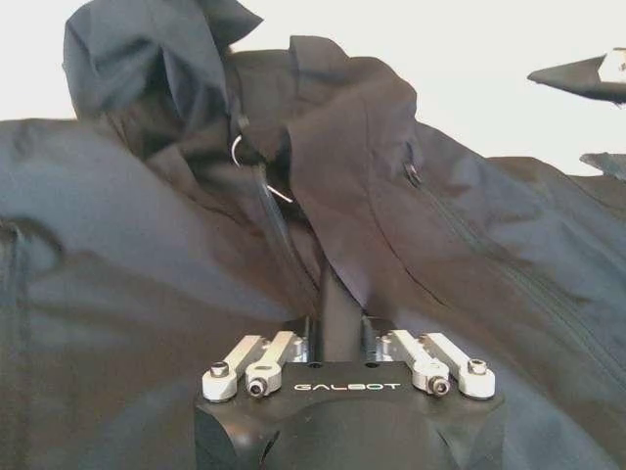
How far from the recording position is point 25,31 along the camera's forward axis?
324 mm

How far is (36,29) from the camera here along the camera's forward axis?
0.331 metres

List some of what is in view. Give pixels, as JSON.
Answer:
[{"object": "clothes", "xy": [294, 195]}]

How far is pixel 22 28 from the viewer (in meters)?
0.323
